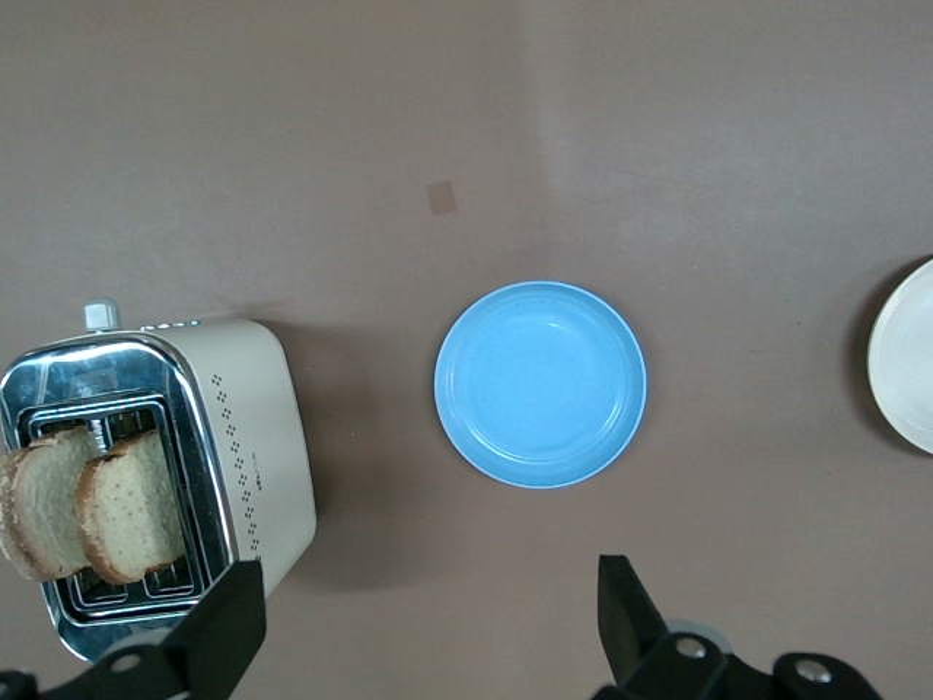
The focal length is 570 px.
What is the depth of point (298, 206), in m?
0.552
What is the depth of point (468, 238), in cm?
54.4
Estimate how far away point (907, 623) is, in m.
0.560
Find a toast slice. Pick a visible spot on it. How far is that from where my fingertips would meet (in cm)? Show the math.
Where the fingertips would meet: at (435, 569), depth ≈ 16.4 cm
Toast slice: at (40, 540), depth ≈ 37.9 cm
Ahead = object depth − fingertip depth = 37.9 − 16.4 = 21.5 cm
Right of the fingertips ≈ -28.1 cm
Down from the fingertips ≈ 6.2 cm
Total distance = √(ahead² + right² + down²) = √(21.5² + (-28.1)² + 6.2²) = 35.9 cm
